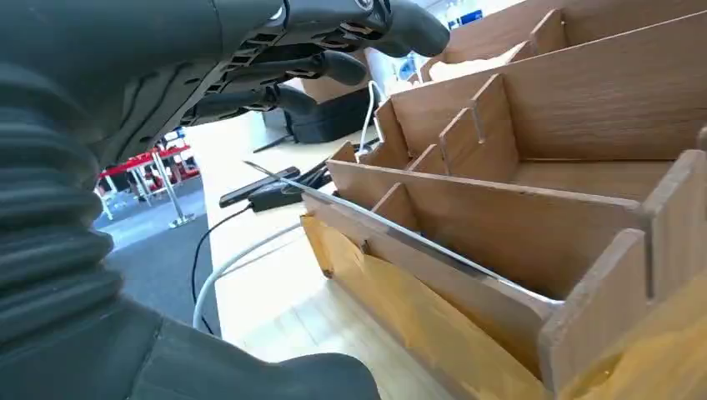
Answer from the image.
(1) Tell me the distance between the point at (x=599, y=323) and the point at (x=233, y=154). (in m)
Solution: Approximately 1.422 m.
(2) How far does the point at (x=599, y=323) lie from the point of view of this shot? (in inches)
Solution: Roughly 3.1 in from the viewpoint.
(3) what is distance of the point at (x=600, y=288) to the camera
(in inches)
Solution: Roughly 2.9 in.
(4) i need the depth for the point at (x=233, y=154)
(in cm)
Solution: 137.6 cm.
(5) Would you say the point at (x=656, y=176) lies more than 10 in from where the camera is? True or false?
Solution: False.
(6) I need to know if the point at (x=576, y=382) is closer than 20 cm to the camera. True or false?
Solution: True.
